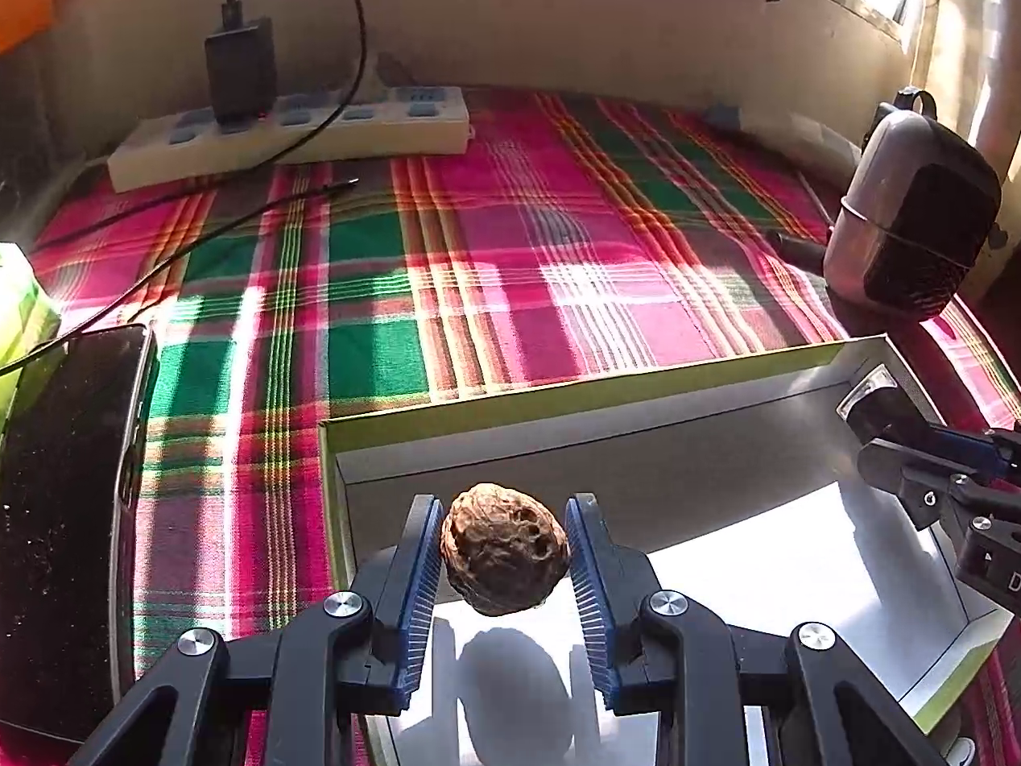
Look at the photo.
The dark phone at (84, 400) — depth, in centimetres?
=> around 14.2 centimetres
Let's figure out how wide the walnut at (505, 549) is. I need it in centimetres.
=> around 3.1 centimetres
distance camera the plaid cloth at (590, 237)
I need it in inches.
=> around 10.0 inches
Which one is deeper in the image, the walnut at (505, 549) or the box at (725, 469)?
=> the box
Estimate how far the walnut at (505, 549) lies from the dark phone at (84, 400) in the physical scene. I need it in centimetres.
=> around 16.9 centimetres
